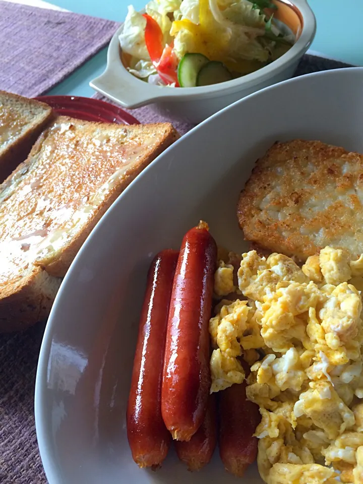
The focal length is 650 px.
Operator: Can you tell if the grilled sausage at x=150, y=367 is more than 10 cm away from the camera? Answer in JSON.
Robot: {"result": true}
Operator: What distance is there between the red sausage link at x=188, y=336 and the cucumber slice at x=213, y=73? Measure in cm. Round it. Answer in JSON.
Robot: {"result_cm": 19}
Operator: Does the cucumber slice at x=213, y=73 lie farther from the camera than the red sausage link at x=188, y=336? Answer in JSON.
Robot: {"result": true}
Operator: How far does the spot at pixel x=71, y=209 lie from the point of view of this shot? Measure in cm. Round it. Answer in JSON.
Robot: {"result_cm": 42}
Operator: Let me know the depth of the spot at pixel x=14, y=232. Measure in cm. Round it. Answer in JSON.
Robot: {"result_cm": 42}
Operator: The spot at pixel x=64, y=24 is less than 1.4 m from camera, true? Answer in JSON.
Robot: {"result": true}
